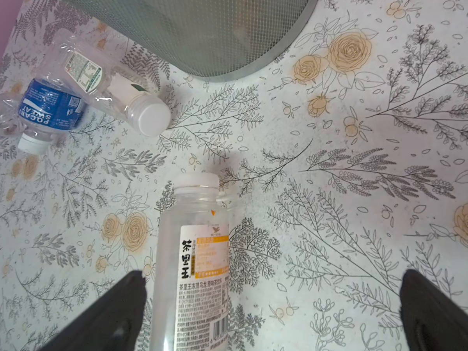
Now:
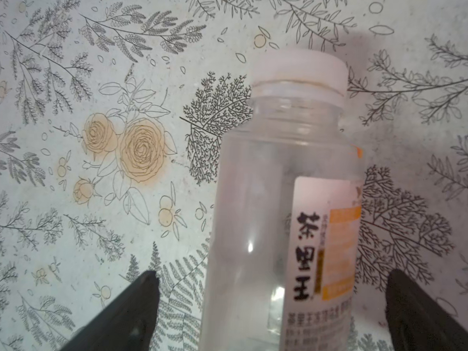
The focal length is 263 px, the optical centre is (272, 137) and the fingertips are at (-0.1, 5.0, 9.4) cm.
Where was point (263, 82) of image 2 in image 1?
[176, 188]
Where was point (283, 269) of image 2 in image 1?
[177, 265]
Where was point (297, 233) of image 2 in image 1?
[182, 249]
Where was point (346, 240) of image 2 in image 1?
[208, 251]
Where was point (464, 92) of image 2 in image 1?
[278, 174]
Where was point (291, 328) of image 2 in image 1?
[181, 290]
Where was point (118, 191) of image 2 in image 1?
[121, 259]
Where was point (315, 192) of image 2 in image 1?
[189, 231]
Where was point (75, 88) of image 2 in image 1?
[98, 200]
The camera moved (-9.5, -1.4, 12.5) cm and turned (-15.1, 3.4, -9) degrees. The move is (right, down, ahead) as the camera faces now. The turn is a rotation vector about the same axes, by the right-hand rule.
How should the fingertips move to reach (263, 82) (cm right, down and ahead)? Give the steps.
Match in image 1: (176, 188)
Lens distortion: small
With the camera's turn undone = (176, 188) rotated by (15.1, -3.4, 9) degrees = (157, 102)
Shift in x = 157 - 263 = -106 px
Pixels from centre = 157 - 272 = -115 px
Depth = (focal length · move right - pixels from centre · move ahead) / shift = (263 · (-9.5) - (-115) · 12.5) / (-106) = (-2498.5 - (-1437.5)) / (-106) = -1061 / (-106) = 10.0 cm
Right of the camera = (x - centre x) · depth / focal length = (263 - 272) · 10.0 / 263 = -0.3 cm
Down from the camera = (y - centre y) · depth / focal length = (82 - 137) · 10.0 / 263 = -2.1 cm
Offset = (right, down, depth) - fingertips = (-0.3, -2.1, 10.0) - (-0.1, 5.0, 9.4) = (-0.2, -7.1, 0.6) cm
Would closing now pinch that exact spot? no
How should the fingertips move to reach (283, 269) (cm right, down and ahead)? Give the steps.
Match in image 1: (177, 265)
Lens distortion: small
With the camera's turn undone = (177, 265) rotated by (15.1, -3.4, 9) degrees = (155, 174)
Shift in x = 155 - 283 = -128 px
Pixels from centre = 155 - 272 = -117 px
Depth = (focal length · move right - pixels from centre · move ahead) / shift = (263 · (-9.5) - (-117) · 12.5) / (-128) = (-2498.5 - (-1462.5)) / (-128) = -1036 / (-128) = 8.1 cm
Right of the camera ≈ 0.3 cm
Down from the camera ≈ 3.8 cm
Offset = (right, down, depth) - fingertips = (0.3, 3.8, 8.1) - (-0.1, 5.0, 9.4) = (0.4, -1.2, -1.3) cm
Would closing now pinch that exact spot? maybe
